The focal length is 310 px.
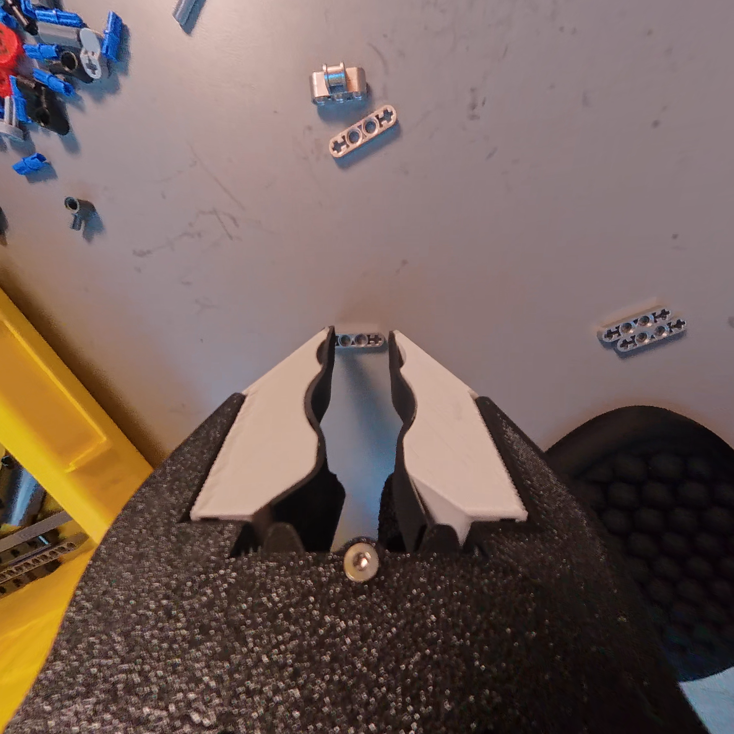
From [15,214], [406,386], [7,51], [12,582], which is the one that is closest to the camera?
[406,386]

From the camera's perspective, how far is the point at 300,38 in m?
0.13

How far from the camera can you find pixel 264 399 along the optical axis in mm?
94

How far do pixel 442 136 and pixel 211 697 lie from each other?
0.587ft

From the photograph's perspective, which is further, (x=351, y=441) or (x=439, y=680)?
(x=351, y=441)

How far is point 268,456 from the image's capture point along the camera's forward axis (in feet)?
0.25

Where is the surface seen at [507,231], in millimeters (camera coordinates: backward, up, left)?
(-143, 63, -65)

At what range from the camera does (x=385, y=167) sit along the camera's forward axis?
0.456 ft

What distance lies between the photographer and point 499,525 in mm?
62

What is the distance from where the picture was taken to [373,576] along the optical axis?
5.1 cm

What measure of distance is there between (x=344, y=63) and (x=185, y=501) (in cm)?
15.8

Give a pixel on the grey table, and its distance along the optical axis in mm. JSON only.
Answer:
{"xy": [516, 198], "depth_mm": 139}

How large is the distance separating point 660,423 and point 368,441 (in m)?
0.15

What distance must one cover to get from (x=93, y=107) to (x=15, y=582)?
299 mm

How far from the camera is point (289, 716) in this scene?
0.04m

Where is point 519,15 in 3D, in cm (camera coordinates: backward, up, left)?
(-12.1, 13.8, -6.0)

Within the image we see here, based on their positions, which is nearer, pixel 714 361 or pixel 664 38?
pixel 664 38

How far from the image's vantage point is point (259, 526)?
0.206 feet
